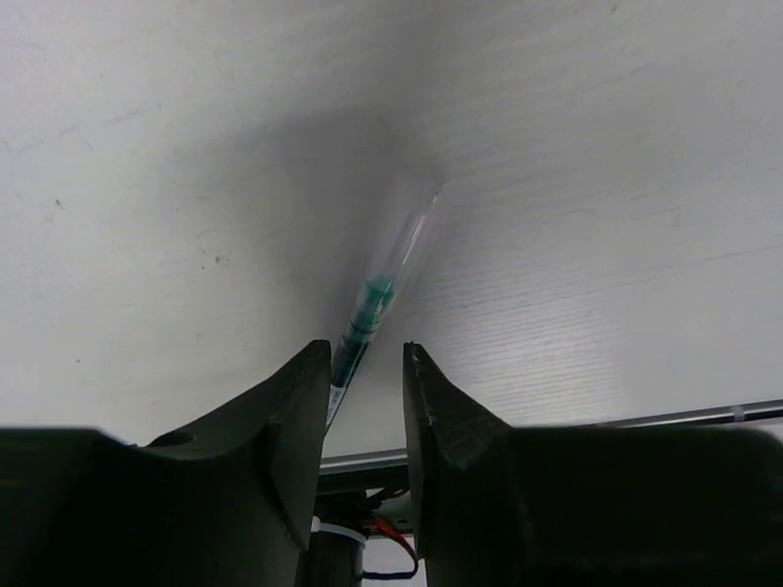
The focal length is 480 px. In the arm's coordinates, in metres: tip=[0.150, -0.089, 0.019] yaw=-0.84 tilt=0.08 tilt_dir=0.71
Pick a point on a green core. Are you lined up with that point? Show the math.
Green core: pixel (371, 306)
Going straight down, the gripper lands at: (366, 326)
Gap right in the picture ≈ 0.002 m
Gap up in the picture ≈ 0.009 m
Picture right, in the arm's axes = (cos(yaw), sin(yaw)) = (cos(-0.84), sin(-0.84)) = (0.667, -0.745)
Picture up, in the arm's axes = (-sin(yaw), cos(yaw)) = (0.745, 0.667)
Move = gap right × picture right + gap up × picture up = 0.002 × (0.667, -0.745) + 0.009 × (0.745, 0.667) = (0.008, 0.005) m
Target = tip + move = (0.150, -0.089) + (0.008, 0.005) = (0.158, -0.084) m
Length of the move = √(0.008² + 0.005²) = 0.009 m
Lined up (within 0.02 m)? 0.009 < 0.02, so yes
